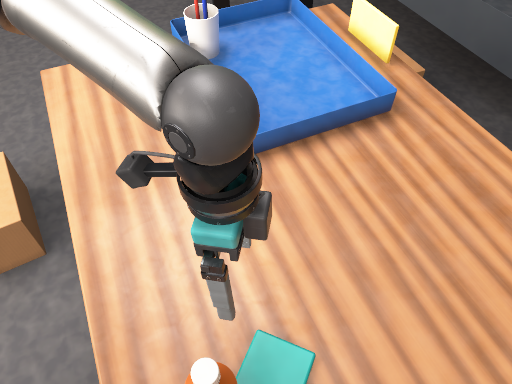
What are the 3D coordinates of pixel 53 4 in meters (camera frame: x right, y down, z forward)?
(-0.143, -0.132, 0.293)

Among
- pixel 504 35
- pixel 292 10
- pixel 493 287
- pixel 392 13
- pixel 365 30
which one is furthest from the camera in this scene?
pixel 392 13

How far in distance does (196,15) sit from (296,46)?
269 millimetres

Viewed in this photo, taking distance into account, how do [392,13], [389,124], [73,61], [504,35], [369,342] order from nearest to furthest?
[73,61]
[369,342]
[389,124]
[504,35]
[392,13]

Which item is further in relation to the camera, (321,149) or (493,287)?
(321,149)

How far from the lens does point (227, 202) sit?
1.039 feet

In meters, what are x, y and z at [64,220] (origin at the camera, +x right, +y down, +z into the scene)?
(-0.763, 0.114, 1.657)

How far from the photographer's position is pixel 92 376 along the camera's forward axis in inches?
50.15

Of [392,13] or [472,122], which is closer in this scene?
[472,122]

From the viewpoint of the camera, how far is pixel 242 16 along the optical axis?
1.163 metres

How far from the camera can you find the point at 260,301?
2.087ft

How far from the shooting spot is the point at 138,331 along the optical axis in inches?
23.91

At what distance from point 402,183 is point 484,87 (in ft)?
5.811

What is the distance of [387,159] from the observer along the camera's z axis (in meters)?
0.829

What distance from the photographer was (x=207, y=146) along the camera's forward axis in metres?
0.269

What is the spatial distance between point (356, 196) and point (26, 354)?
118.0cm

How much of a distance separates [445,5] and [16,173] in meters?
2.083

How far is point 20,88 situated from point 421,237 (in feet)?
7.386

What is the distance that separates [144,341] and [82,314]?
0.932m

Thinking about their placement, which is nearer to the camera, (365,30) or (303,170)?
(303,170)

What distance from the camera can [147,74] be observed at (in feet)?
0.892

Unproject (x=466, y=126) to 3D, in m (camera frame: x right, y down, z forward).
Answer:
(0.451, -0.140, 0.891)

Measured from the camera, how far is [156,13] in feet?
8.999
